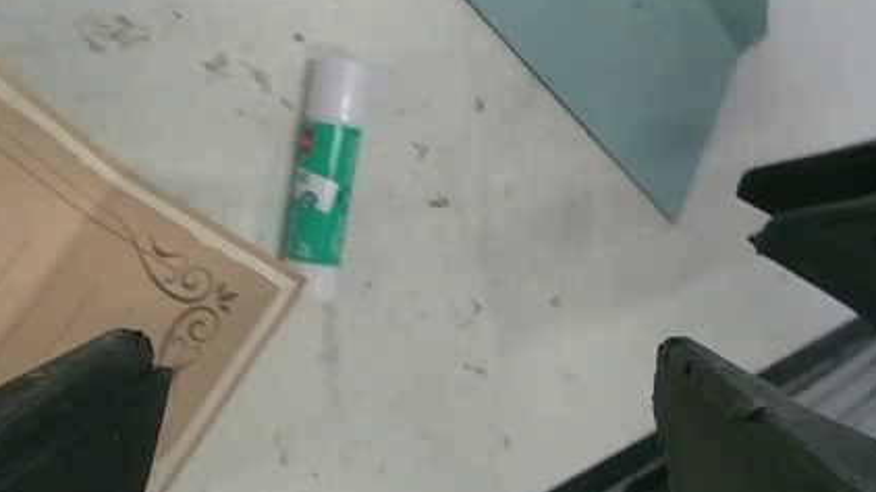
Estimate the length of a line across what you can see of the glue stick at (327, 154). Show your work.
True size ≈ 8.3 cm
Edges: (307, 293), (343, 52)
Size in pixels = √((343 - 307)² + (293 - 52)²) = 244 px
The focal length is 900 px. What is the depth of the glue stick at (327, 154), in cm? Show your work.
Distance from the camera = focal length · true size / size in pixels = 900 · 8.3 / 244 = 30.6 cm
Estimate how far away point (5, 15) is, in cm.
23.9
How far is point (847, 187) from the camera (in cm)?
36.2
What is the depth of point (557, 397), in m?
0.441
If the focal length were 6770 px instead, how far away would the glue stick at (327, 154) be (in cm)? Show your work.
Distance from the camera = focal length · true size / size in pixels = 6770 · 8.3 / 244 = 230.3 cm
